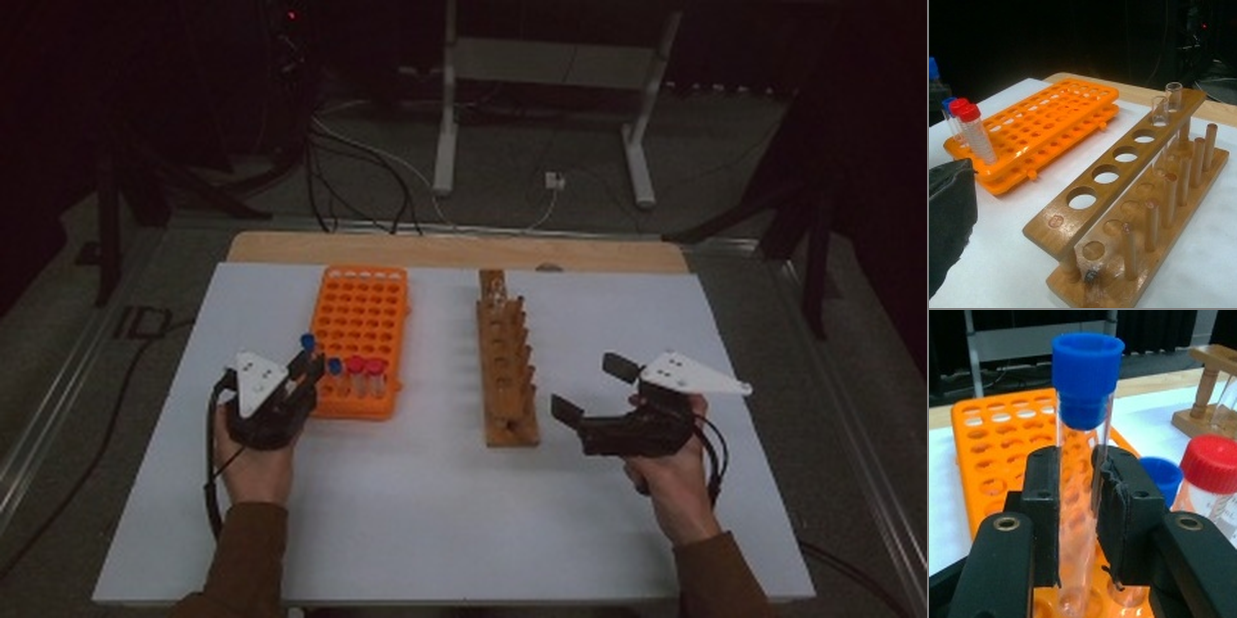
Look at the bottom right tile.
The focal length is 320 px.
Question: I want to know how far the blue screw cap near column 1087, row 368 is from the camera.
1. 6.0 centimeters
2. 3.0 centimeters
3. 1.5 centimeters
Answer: 1

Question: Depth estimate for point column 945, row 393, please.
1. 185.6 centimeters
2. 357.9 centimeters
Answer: 1

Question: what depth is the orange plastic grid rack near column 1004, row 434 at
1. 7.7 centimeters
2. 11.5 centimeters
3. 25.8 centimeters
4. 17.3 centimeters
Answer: 3

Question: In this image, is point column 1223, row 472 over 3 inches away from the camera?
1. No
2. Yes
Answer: 2

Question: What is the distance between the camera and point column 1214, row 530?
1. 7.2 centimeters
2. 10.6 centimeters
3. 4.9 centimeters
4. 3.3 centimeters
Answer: 1

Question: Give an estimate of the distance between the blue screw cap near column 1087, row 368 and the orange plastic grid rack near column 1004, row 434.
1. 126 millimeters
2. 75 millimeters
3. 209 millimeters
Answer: 3

